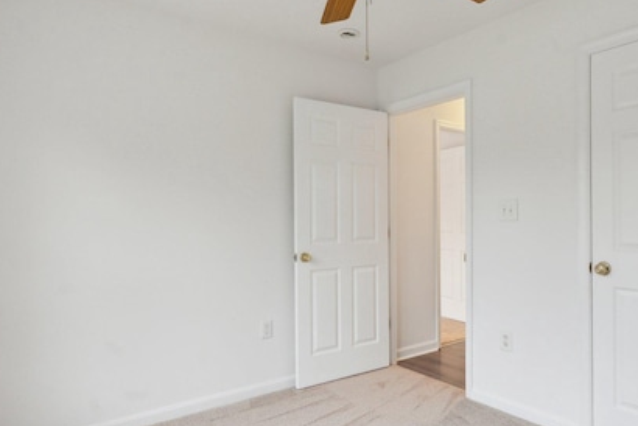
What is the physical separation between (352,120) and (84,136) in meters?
1.72

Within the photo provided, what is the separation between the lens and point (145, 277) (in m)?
2.84

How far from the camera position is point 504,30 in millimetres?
2746

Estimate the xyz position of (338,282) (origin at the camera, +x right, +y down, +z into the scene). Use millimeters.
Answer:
(156, 504, 3417)

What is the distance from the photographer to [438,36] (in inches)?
122

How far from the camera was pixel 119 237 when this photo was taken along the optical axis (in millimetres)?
2763

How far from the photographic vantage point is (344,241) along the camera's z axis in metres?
3.44

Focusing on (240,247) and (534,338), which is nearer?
(534,338)

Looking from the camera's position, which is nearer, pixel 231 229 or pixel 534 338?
pixel 534 338

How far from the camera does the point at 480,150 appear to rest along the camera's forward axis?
2896 millimetres

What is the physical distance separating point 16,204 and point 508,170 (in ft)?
8.64

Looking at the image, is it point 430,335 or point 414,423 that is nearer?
point 414,423

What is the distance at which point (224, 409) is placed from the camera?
299 centimetres

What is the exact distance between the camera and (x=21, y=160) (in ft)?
8.32

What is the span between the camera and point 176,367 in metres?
2.92

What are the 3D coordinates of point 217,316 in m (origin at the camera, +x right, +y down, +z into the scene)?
(-0.62, 0.65, 3.06)

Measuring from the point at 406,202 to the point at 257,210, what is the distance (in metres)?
1.34

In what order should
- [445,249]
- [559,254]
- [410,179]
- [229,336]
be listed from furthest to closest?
[445,249]
[410,179]
[229,336]
[559,254]

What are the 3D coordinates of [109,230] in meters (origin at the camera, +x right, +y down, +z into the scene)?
(-1.13, 0.10, 2.74)

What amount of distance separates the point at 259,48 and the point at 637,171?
7.90ft

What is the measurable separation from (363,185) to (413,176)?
2.05 ft

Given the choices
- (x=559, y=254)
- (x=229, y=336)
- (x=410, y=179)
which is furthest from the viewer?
(x=410, y=179)

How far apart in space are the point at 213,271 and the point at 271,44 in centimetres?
157
